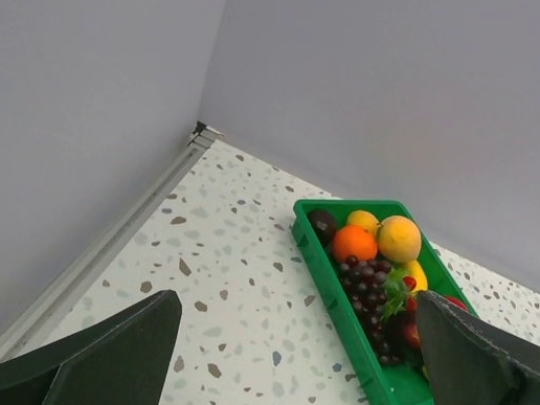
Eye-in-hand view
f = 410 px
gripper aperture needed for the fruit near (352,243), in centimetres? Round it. 7
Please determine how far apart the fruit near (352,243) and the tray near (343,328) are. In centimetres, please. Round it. 14
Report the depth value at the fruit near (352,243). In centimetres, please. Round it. 66
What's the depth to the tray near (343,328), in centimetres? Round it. 59
